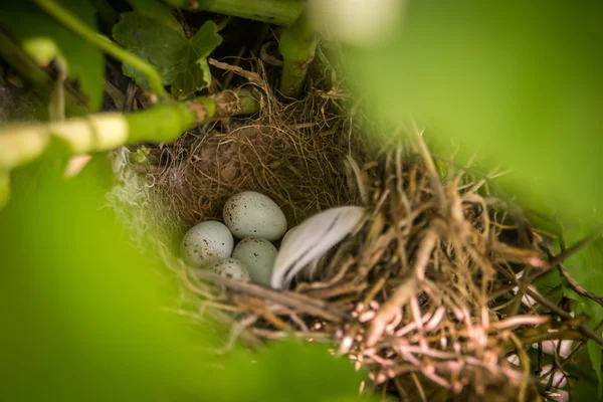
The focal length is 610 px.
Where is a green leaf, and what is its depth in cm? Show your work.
Location: (169, 52)
Edge pixels: (114, 28), (208, 69)
Apparent span = sqrt((208 - 114)^2 + (69 - 28)^2) = 103 px
Physical span ≈ 3.2 cm
Depth = focal length * physical span / apparent span = 610 * 3.2 / 103 = 19.0 cm
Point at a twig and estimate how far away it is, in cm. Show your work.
Location: (281, 297)
Edge pixels: (197, 273), (348, 318)
Apparent span = sqrt((348 - 197)^2 + (318 - 273)^2) = 158 px
Physical span ≈ 4.0 cm
Depth = focal length * physical span / apparent span = 610 * 4.0 / 158 = 15.4 cm
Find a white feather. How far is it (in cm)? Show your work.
Location: (314, 241)
Edge pixels: (270, 281), (356, 206)
Apparent span = sqrt((356 - 270)^2 + (281 - 206)^2) = 114 px
Physical span ≈ 3.2 cm
Depth = focal length * physical span / apparent span = 610 * 3.2 / 114 = 17.1 cm
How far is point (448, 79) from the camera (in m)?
0.130
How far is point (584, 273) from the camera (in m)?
0.192
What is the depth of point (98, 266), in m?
0.124
